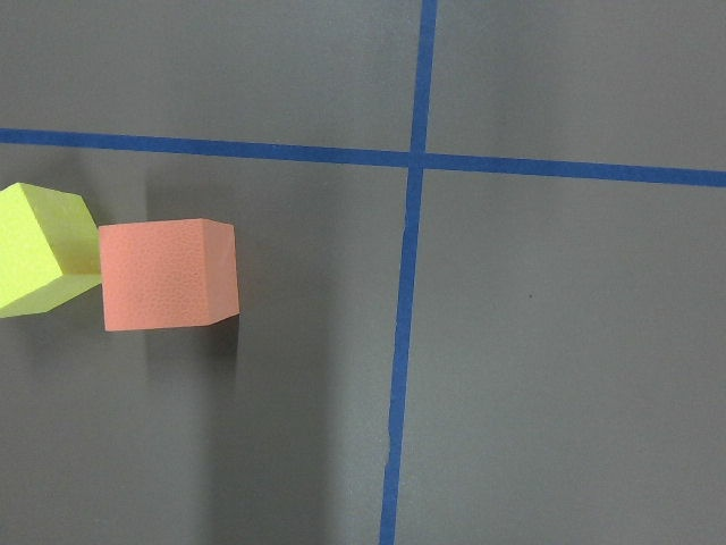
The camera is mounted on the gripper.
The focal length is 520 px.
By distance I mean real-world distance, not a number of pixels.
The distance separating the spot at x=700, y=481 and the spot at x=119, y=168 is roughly 44cm.
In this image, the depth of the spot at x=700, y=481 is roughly 34cm.
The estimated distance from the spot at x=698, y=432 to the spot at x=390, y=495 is 21cm.
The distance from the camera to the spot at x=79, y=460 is 37cm.
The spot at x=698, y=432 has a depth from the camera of 34cm.
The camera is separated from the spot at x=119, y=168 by 36cm.
